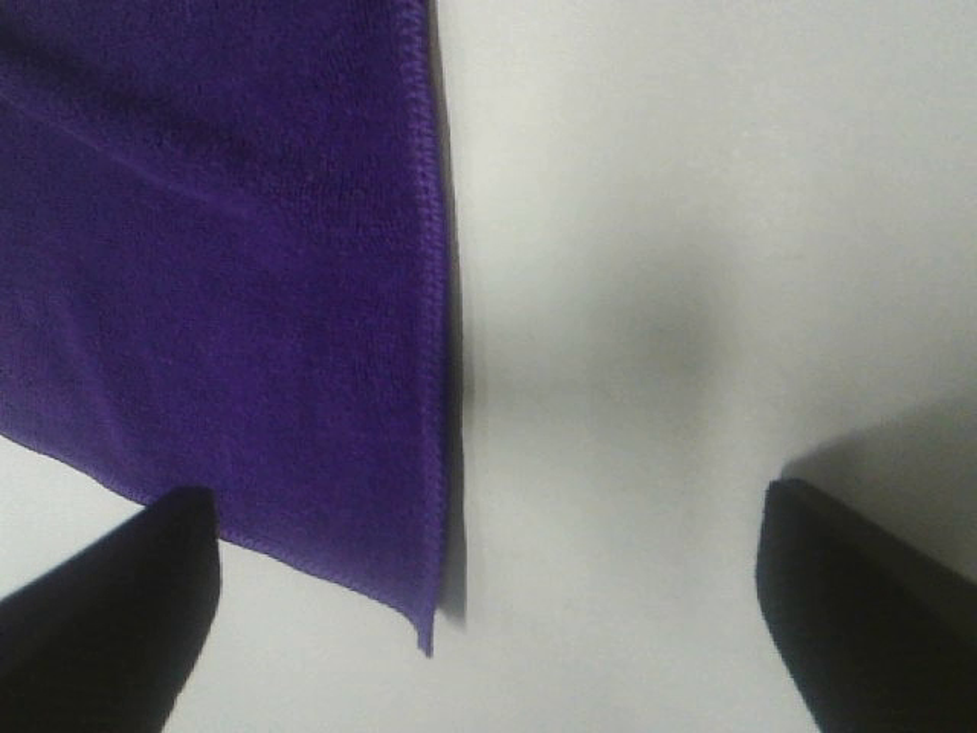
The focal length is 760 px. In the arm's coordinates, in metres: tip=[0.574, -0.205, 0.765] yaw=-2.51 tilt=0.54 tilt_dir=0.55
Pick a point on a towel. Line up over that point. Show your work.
Towel: at (225, 251)
Spot straight below the gripper: (547, 482)
Error right in the image ≈ -0.075 m
Error up in the image ≈ 0.034 m
Image right, in the arm's axes = (cos(yaw), sin(yaw)) = (cos(-2.51), sin(-2.51)) = (-0.807, -0.590)
Image up, in the arm's axes = (-sin(yaw), cos(yaw)) = (0.590, -0.807)
Move = error right * image right + error up * image up = -0.075 * (-0.807, -0.590) + 0.034 * (0.590, -0.807) = (0.081, 0.017) m
New position = tip + move = (0.574, -0.205) + (0.081, 0.017) = (0.655, -0.188) m
Distance to move = sqrt(0.081^2 + 0.017^2) = 0.083 m
Lined up before moving (within 0.02 m)? 0.083 >= 0.02, so no
